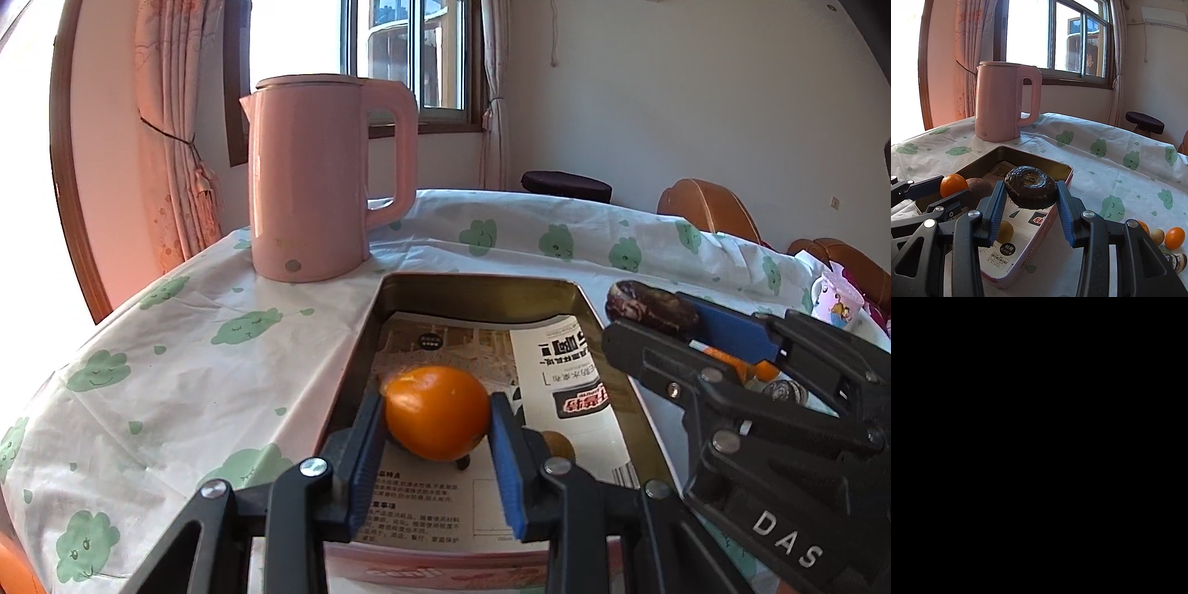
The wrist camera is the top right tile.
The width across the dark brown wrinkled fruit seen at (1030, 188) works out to 1.5 inches.
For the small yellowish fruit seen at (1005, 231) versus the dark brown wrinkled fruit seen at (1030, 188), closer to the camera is the dark brown wrinkled fruit.
